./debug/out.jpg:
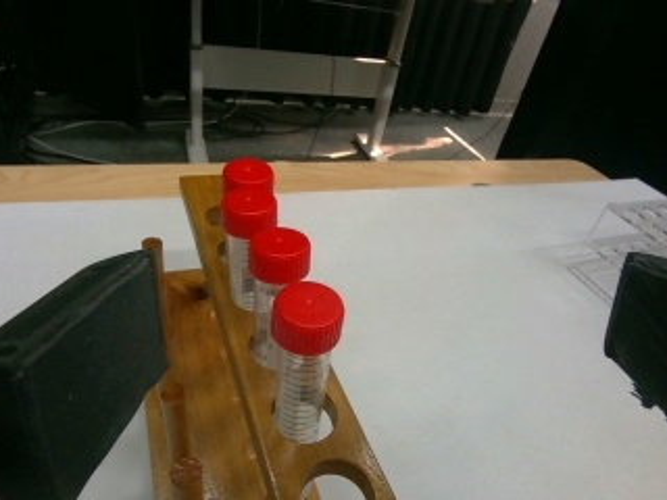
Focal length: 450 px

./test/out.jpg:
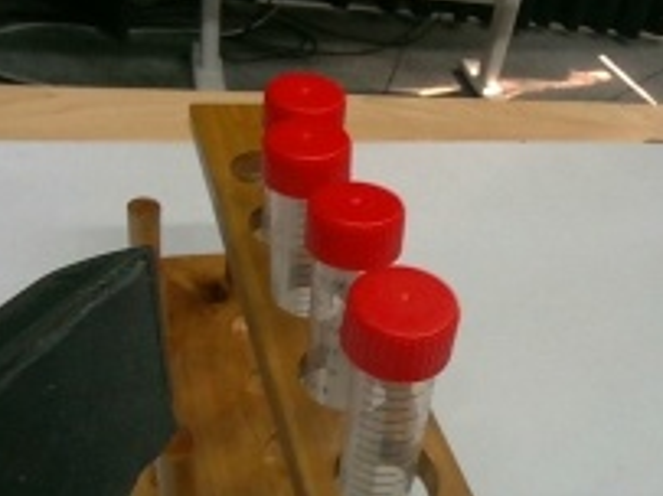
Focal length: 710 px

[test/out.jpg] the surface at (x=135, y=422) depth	0.082 m.
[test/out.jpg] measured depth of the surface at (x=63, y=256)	0.322 m.
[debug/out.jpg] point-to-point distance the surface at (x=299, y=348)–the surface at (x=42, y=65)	2.042 m.
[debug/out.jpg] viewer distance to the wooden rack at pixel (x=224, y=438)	0.215 m.
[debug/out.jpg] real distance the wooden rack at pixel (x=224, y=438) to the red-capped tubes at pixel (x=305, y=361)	0.110 m.
